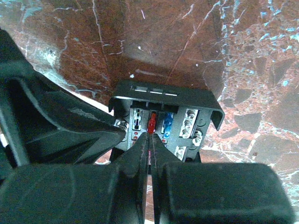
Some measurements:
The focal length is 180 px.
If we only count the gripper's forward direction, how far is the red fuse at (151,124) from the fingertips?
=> 0.3 inches
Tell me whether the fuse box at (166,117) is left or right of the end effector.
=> right
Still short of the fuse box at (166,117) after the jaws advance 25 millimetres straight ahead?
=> nope
